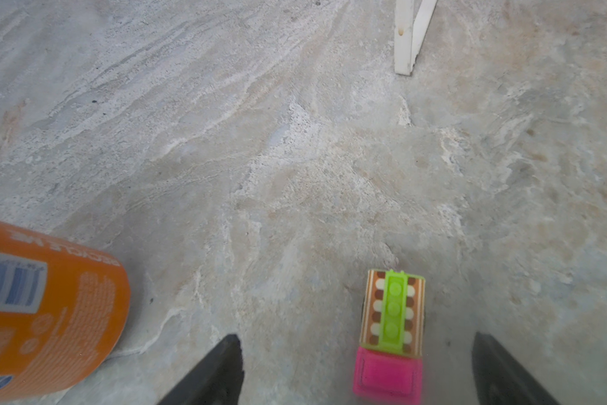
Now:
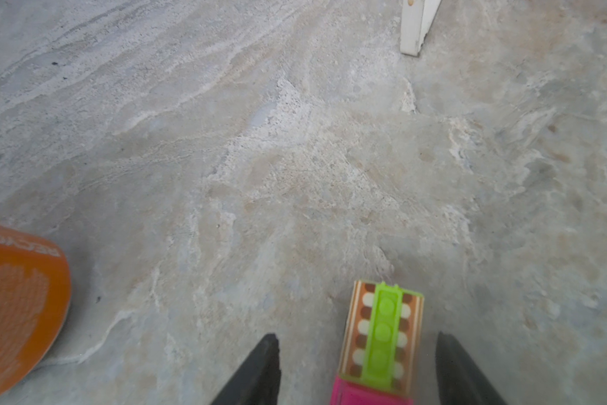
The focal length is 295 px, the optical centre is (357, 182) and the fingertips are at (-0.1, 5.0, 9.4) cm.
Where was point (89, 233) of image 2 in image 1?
[138, 246]
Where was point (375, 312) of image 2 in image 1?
[386, 293]
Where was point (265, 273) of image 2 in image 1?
[290, 271]
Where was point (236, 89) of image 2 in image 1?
[253, 114]
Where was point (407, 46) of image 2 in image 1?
[401, 67]
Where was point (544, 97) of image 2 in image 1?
[522, 105]
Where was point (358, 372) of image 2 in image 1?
[375, 340]
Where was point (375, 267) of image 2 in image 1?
[382, 260]
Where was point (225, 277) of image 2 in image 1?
[256, 276]
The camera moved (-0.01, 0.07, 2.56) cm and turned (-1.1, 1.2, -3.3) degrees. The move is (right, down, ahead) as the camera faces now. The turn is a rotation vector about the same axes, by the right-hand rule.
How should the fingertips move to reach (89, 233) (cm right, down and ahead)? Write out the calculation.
In image 1: (138, 246)
Lens distortion: small
Corrected for the turn = (138, 246) rotated by (1.1, -1.2, 3.3) degrees = (126, 228)
Disparity in x = 126 − 89 = 37 px
Pixels from centre = 126 − 357 = -231 px
Depth = (focal length × move right − pixels from centre × move ahead) ÷ disparity = (295 × (-0.01) − (-231) × 2.56) ÷ 37 = (-2.95 − (-591.36)) ÷ 37 = 588.41 ÷ 37 = 15.9 cm
Right of the camera ≈ -14.5 cm
Down from the camera ≈ 2.6 cm
Offset = (right, down, depth) − fingertips = (-14.5, 2.6, 15.9) − (-0.1, 5.0, 9.4) = (-14.4, -2.4, 6.5) cm
Would the fingertips close on that exact spot? no
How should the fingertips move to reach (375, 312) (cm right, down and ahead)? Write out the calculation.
In image 1: (386, 293)
Lens distortion: small
Corrected for the turn = (386, 293) rotated by (1.1, -1.2, 3.3) degrees = (373, 288)
Disparity in y = 288 − 312 = -24 px
Pixels from centre = 288 − 182 = 106 px
Depth = (focal length × move down − pixels from centre × move ahead) ÷ disparity = (295 × 0.07 − 106 × 2.56) ÷ (-24) = (20.65 − 271.36) ÷ (-24) = -250.71 ÷ (-24) = 10.4 cm
Right of the camera ≈ 0.6 cm
Down from the camera ≈ 4.3 cm
Offset = (right, down, depth) − fingertips = (0.6, 4.3, 10.4) − (-0.1, 5.0, 9.4) = (0.7, -0.7, 1.0) cm
Would the fingertips close on that exact spot? maybe
